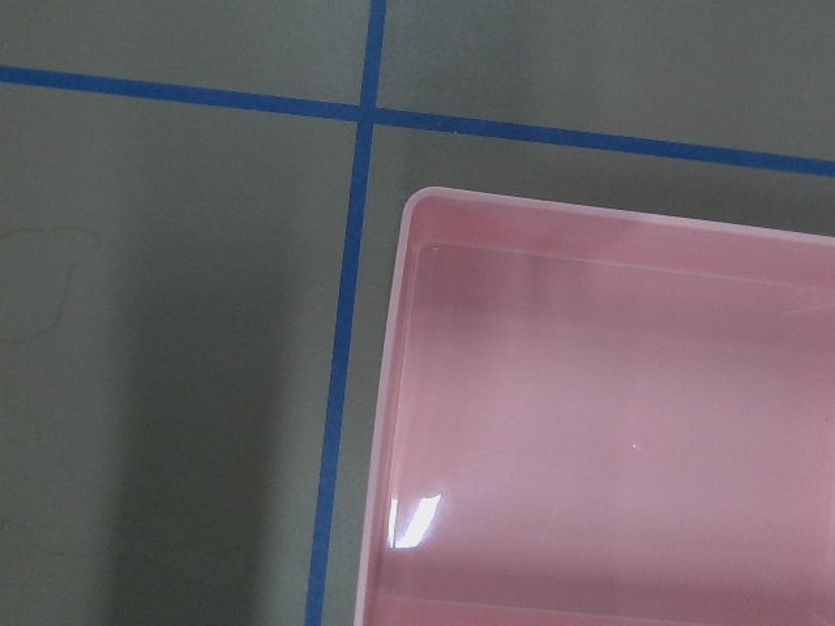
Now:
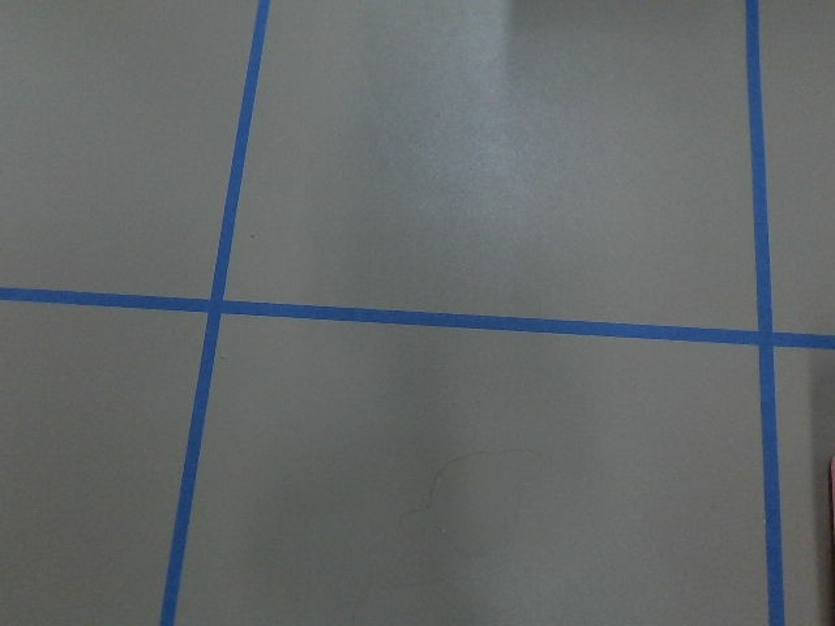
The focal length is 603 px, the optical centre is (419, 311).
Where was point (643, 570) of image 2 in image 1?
[200, 360]
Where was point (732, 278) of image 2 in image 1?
[339, 43]
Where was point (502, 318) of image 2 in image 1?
[66, 76]
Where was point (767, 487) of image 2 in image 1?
[344, 277]
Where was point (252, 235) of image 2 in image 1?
out of view
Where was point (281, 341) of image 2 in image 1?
out of view
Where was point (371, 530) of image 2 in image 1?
out of view
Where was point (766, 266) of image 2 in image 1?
[379, 32]
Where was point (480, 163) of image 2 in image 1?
out of view
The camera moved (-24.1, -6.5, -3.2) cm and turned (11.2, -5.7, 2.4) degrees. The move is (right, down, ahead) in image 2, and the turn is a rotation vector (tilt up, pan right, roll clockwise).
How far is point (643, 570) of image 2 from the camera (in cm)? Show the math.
In image 1: (200, 360)
Lens distortion: small
Without the rotation = (200, 360) rotated by (-11.2, 5.7, -2.4) degrees = (264, 487)
Disparity in x = 264 − 643 = -379 px
Pixels from centre = 264 − 419 = -155 px
Depth = (focal length × move right − pixels from centre × move ahead) / disparity = (603 × (-24.1) − (-155) × (-3.2)) / (-379) = (-14532.3 − 496) / (-379) = -15028.3 / (-379) = 39.7 cm
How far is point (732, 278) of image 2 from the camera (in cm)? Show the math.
In image 1: (339, 43)
Lens distortion: small
Without the rotation = (339, 43) rotated by (-11.2, 5.7, -2.4) degrees = (395, 178)
Disparity in x = 395 − 732 = -337 px
Pixels from centre = 395 − 419 = -24 px
Depth = (focal length × move right − pixels from centre × move ahead) / disparity = (603 × (-24.1) − (-24) × (-3.2)) / (-337) = (-14532.3 − 76.8) / (-337) = -14609.1 / (-337) = 43.4 cm
